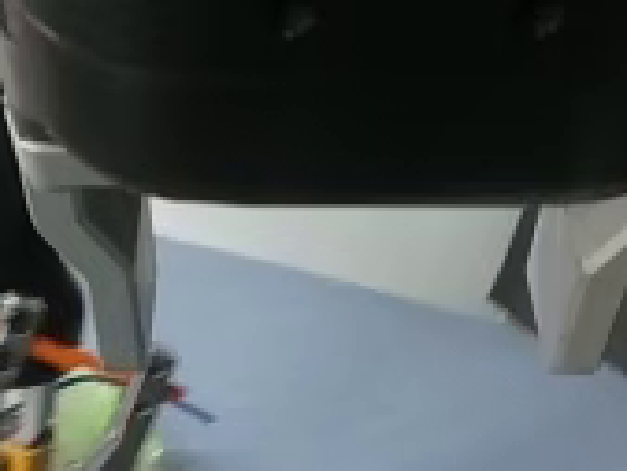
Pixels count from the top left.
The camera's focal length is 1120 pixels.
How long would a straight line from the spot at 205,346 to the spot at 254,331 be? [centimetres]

7.0 centimeters

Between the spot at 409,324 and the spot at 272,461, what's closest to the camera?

the spot at 272,461

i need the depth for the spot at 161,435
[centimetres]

75.8 centimeters

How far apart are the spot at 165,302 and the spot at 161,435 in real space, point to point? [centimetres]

25.1 centimeters

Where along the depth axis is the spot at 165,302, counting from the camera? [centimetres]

99.5 centimeters

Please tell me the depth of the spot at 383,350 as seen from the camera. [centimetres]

105.0 centimeters

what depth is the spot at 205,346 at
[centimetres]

93.8 centimeters

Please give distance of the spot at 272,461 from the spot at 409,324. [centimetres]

37.7 centimeters

